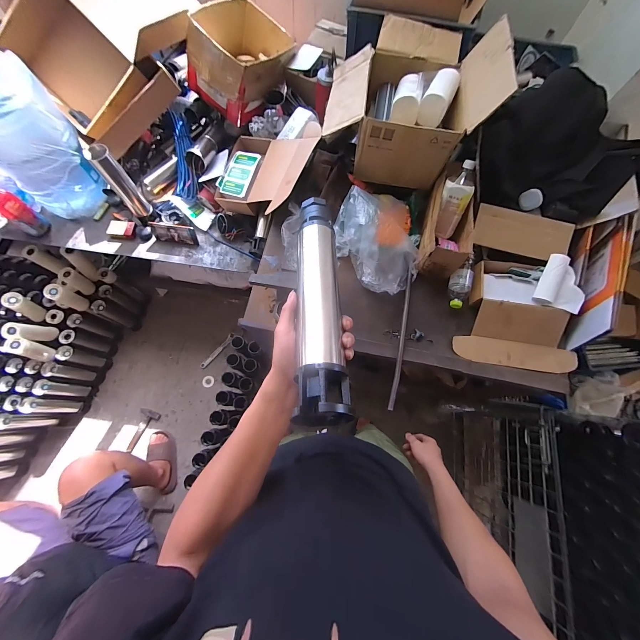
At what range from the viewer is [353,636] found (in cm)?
20.3

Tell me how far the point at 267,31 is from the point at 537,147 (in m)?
1.07

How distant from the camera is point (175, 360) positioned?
154.9cm

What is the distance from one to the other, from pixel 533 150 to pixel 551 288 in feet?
1.32

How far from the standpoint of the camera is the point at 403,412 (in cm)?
146.2

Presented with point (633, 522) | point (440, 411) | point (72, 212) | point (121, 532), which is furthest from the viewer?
point (440, 411)

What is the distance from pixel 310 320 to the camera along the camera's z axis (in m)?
0.37

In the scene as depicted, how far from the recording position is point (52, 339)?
4.117 feet

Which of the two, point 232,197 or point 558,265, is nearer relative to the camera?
point 558,265

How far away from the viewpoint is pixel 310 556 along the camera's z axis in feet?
0.87

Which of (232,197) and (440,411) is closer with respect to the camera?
(232,197)

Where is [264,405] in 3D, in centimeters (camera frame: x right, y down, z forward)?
(-7.2, 11.1, 36.4)

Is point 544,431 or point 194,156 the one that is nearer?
point 544,431

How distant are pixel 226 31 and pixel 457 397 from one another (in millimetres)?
1805

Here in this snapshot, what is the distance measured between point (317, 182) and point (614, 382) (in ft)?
6.05

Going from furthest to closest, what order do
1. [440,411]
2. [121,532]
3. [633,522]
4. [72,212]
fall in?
[440,411]
[72,212]
[121,532]
[633,522]

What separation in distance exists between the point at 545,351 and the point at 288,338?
0.83 m

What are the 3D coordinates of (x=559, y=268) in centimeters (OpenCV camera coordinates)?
(68.9, -14.7, 80.6)

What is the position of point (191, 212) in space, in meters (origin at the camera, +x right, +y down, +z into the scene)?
(-0.492, -0.409, 1.070)

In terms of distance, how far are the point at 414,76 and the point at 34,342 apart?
66.43 inches

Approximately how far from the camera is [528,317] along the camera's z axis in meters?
0.82

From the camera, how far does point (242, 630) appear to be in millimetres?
199

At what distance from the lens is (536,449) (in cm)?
88.7
